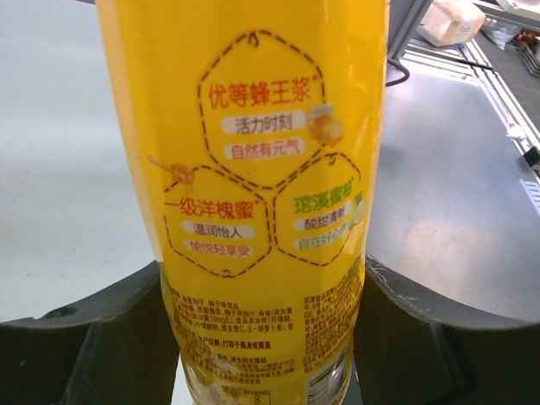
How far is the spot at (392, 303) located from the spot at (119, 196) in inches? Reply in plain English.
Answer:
The distance of the spot at (392, 303) from the spot at (119, 196) is about 14.1 inches.
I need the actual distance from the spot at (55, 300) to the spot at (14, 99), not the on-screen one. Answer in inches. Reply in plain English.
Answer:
As the crow flies, the spot at (55, 300) to the spot at (14, 99) is 11.2 inches.
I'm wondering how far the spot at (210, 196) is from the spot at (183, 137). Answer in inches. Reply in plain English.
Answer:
The straight-line distance between the spot at (183, 137) and the spot at (210, 196) is 0.5 inches.
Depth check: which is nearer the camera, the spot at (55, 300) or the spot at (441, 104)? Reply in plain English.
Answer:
Of the spot at (55, 300) and the spot at (441, 104), the one in front from the camera's view is the spot at (55, 300).
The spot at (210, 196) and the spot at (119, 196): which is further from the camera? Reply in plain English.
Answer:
From the camera's viewpoint, the farther of the spot at (210, 196) and the spot at (119, 196) is the spot at (119, 196).
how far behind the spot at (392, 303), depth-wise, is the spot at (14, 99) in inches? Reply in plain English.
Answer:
Along the optical axis, the spot at (14, 99) is offset behind the spot at (392, 303) by 13.6 inches.
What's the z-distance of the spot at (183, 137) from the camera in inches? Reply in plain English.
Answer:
The spot at (183, 137) sits 2.4 inches from the camera.
